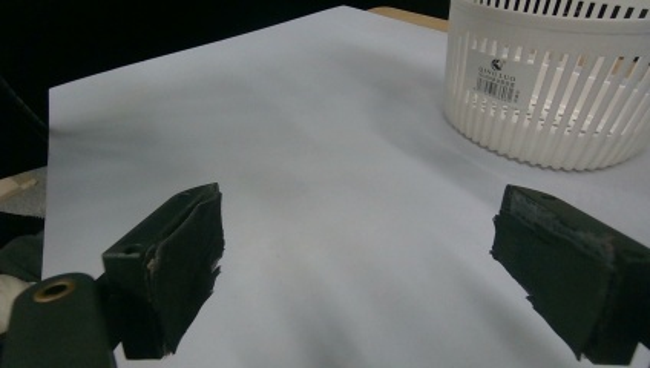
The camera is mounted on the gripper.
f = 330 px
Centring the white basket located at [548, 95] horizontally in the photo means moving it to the left.
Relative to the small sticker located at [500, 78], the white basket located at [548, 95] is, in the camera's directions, 0.9 in right, 0.5 in down and 0.4 in back.
